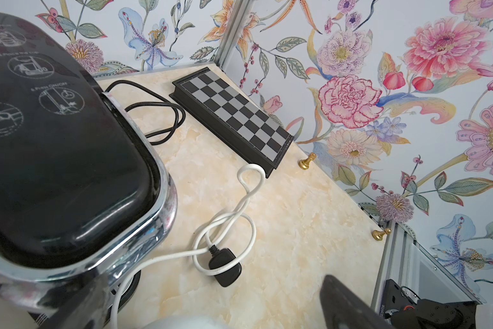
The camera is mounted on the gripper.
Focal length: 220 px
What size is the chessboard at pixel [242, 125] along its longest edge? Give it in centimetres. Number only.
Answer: 31.2
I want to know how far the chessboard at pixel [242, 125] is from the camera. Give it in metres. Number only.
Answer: 0.535
